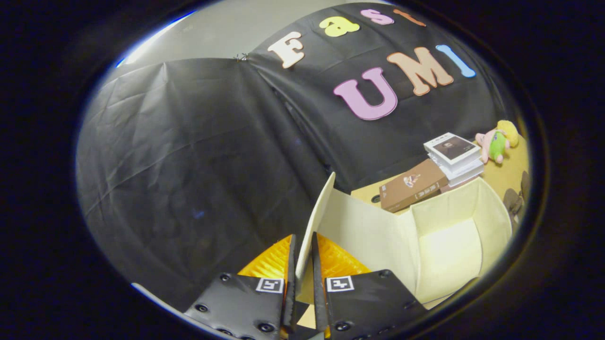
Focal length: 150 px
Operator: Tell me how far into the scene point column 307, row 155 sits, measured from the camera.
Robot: 816mm.
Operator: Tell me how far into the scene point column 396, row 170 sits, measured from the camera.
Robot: 867mm.
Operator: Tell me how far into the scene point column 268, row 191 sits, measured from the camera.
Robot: 607mm.
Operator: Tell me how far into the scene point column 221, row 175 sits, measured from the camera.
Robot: 474mm.
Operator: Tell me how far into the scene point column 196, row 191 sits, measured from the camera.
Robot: 386mm.
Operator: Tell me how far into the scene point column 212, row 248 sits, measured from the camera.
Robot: 358mm.
